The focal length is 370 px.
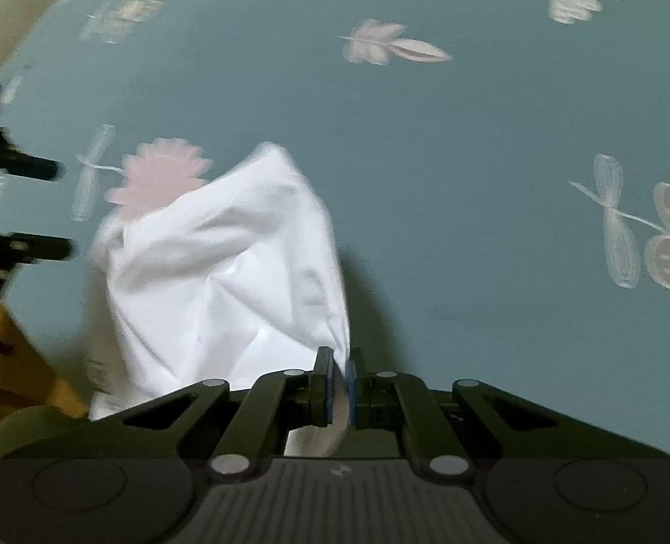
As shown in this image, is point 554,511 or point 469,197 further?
point 469,197

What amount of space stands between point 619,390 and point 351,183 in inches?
11.36

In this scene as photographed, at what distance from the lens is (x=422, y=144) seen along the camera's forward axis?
0.30 metres

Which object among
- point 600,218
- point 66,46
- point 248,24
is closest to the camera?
point 600,218

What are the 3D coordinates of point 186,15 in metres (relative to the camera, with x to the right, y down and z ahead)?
(-0.233, -0.399, 0.438)

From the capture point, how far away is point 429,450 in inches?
2.44

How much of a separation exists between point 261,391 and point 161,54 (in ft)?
1.76

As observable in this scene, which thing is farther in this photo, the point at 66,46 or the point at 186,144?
the point at 66,46

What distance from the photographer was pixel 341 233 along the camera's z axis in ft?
0.98

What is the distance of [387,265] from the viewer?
0.935 feet

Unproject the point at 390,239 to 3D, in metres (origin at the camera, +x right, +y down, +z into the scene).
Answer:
(0.044, -0.026, 0.290)

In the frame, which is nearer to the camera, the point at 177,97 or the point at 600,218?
the point at 600,218

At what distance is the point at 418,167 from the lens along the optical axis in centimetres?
30.0

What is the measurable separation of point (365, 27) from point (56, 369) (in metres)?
0.55

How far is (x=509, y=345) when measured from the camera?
0.25 metres

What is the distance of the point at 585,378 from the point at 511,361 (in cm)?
6.7

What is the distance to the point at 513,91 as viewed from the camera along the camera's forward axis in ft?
0.97

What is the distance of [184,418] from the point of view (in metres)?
0.07

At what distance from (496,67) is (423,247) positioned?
0.693ft

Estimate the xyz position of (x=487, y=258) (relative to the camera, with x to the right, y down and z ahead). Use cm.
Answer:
(11.9, -1.1, 27.0)

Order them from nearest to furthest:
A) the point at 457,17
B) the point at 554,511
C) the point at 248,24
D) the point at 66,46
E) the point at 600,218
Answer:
the point at 554,511
the point at 600,218
the point at 457,17
the point at 248,24
the point at 66,46

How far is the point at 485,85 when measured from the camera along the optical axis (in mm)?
304

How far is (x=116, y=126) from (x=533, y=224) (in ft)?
1.66
